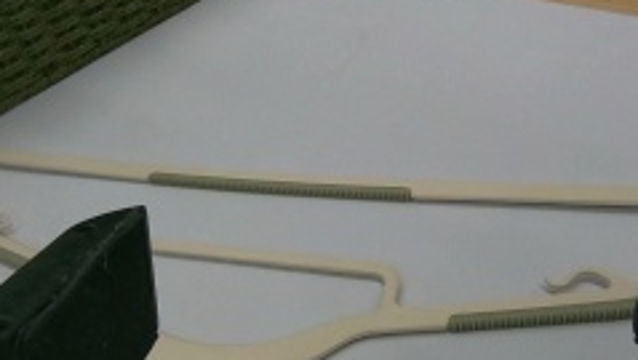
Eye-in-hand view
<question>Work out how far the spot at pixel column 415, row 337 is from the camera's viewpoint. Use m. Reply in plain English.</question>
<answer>Along the camera's viewing axis, the spot at pixel column 415, row 337 is 0.225 metres out.</answer>
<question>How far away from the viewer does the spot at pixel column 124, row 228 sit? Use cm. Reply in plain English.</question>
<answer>The camera sees the spot at pixel column 124, row 228 at a depth of 8.5 centimetres.</answer>
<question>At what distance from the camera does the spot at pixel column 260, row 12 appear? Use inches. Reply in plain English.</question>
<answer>In camera coordinates, the spot at pixel column 260, row 12 has a depth of 18.6 inches.</answer>
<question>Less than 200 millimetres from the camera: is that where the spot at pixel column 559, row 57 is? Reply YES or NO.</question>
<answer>NO</answer>
